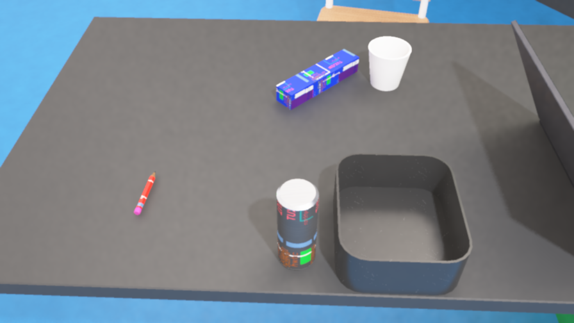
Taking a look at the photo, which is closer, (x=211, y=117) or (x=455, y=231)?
(x=455, y=231)

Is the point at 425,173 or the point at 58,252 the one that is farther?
the point at 425,173

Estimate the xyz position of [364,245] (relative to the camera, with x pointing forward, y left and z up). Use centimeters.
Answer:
(75.0, -11.1, -12.1)

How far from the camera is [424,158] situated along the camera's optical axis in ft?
2.574

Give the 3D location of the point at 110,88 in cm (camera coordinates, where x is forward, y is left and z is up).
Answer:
(103.0, 35.0, 14.4)

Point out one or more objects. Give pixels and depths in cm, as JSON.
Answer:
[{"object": "cup", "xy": [387, 68], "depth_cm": 97.6}, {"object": "can", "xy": [297, 223], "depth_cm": 64.8}, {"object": "pencil", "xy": [145, 194], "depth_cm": 81.5}, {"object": "box", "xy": [316, 79], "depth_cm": 99.0}]

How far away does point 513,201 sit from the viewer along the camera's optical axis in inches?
32.02

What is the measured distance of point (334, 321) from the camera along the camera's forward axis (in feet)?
5.381

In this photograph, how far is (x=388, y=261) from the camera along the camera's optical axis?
645 mm

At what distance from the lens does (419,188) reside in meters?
0.829

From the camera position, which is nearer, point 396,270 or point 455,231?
point 396,270

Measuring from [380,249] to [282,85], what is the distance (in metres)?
0.381

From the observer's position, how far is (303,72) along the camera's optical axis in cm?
100.7

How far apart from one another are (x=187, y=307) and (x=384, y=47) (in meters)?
1.084

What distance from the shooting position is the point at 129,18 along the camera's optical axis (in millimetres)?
1233

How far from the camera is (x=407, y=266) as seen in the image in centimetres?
65.0

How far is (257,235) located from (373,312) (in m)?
1.022

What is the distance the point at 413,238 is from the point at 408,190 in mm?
94
